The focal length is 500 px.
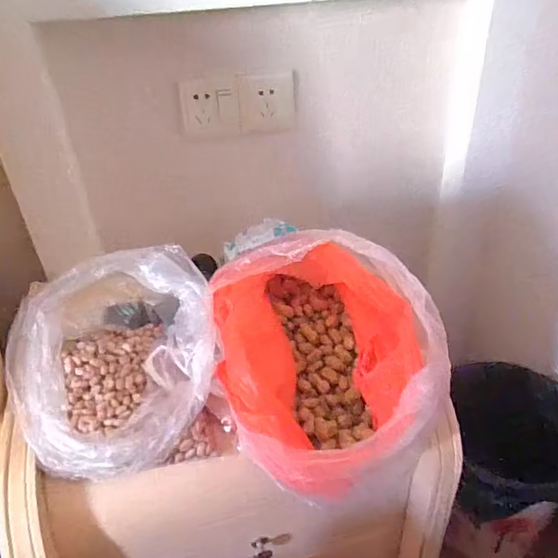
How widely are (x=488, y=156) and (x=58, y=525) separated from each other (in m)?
0.776

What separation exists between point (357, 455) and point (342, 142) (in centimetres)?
51.7

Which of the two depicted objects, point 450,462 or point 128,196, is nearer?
point 450,462

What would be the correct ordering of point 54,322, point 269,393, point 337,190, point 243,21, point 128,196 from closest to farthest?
point 269,393
point 54,322
point 243,21
point 128,196
point 337,190

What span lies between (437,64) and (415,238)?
1.005ft

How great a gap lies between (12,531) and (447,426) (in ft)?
1.450

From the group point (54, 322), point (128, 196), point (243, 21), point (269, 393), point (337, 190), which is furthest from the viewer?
point (337, 190)

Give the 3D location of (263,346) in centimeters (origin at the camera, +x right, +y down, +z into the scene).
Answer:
(-1.5, 6.8, 50.3)

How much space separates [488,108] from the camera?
2.540 feet

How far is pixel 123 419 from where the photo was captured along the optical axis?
51.0 centimetres

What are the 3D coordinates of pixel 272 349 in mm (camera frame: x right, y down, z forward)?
(-7, 72, 508)

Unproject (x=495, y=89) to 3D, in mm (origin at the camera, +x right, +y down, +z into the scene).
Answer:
(324, -283, 752)

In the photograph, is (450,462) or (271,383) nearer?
(271,383)

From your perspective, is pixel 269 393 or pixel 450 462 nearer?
pixel 269 393

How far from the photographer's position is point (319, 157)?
2.654ft

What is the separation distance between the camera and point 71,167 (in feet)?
2.329

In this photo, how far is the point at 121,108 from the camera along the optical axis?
0.700 metres

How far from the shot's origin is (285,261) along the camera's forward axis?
0.560 m

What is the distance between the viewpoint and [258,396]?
46.4cm

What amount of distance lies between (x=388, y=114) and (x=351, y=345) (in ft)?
1.355

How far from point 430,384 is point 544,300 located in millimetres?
456

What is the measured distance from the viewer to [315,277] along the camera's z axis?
0.586 meters

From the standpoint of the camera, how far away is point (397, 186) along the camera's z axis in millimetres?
878
